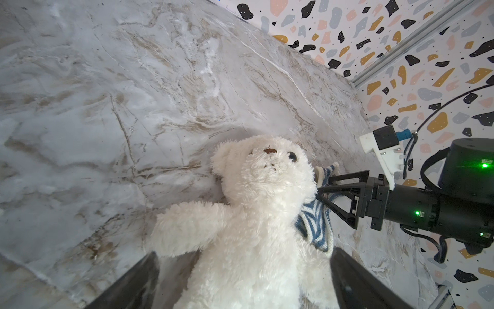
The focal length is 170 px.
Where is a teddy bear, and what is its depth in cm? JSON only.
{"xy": [258, 266], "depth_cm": 15.6}
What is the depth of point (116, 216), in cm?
18.3
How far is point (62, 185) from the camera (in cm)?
17.0
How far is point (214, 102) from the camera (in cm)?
30.1
